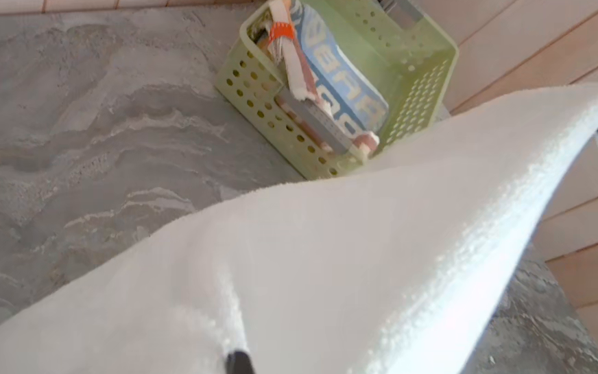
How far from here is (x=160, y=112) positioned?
421 millimetres

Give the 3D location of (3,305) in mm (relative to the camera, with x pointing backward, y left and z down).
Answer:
(-294, 199, 74)

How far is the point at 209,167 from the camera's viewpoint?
43.1 centimetres

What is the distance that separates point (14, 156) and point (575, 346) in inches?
26.21

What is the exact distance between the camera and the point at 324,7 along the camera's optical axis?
25.13 inches

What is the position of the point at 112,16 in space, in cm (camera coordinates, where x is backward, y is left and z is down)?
(-42.7, 19.0, -16.1)

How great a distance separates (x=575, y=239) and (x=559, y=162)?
0.630m

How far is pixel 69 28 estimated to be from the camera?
0.394 metres

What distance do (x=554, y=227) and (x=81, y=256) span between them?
66.2 centimetres

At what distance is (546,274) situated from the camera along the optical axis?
68.5 cm

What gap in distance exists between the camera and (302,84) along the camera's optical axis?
406 millimetres

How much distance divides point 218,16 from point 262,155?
17.0cm

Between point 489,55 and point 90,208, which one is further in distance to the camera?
point 489,55

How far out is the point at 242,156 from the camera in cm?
45.9

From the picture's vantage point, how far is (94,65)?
0.397 m

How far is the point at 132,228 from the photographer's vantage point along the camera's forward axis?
0.365 m

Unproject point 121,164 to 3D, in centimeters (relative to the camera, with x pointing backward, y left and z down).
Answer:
(-37.9, 15.5, -1.8)

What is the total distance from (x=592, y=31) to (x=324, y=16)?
0.336 meters

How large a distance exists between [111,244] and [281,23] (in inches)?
9.14
